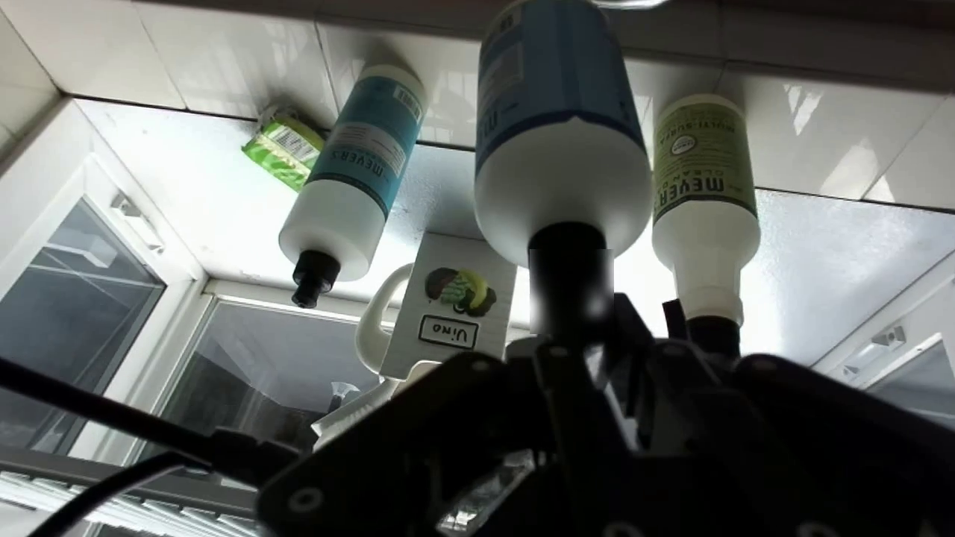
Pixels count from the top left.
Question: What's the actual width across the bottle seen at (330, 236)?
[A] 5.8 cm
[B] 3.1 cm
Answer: A

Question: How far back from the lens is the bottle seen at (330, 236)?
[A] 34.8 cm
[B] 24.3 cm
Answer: A

